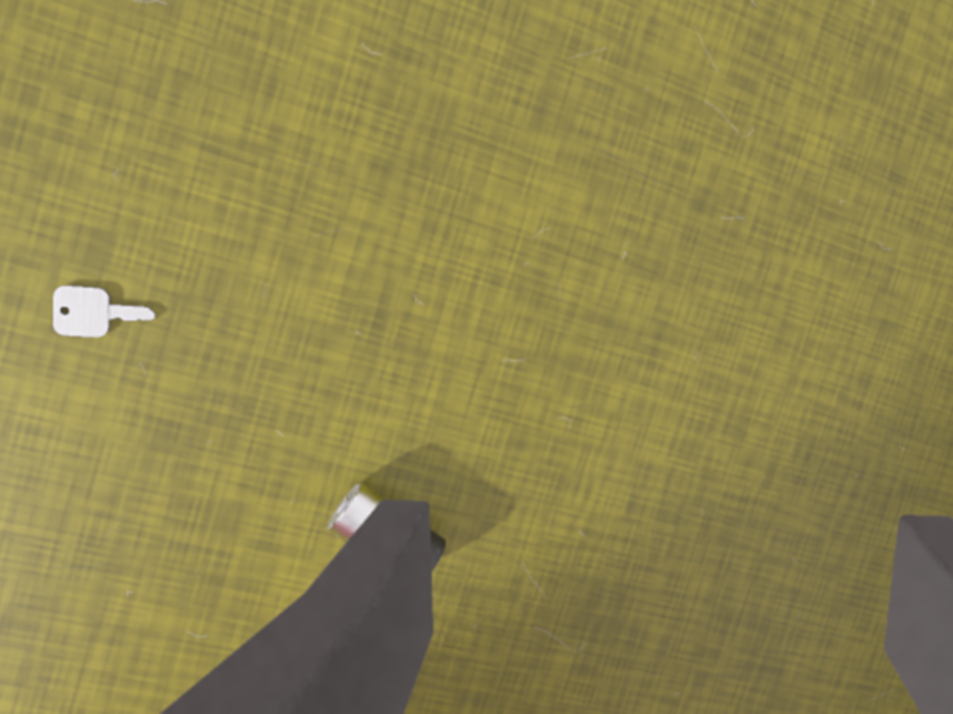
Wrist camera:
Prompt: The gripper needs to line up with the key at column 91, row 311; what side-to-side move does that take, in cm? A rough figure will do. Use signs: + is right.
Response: -23

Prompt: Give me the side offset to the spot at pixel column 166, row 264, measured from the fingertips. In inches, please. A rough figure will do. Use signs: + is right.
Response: -8

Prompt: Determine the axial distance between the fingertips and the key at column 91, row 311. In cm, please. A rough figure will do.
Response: 21

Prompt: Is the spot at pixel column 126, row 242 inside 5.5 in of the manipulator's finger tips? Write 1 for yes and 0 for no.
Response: 0

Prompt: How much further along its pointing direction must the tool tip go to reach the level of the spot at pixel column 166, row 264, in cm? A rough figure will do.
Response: 22

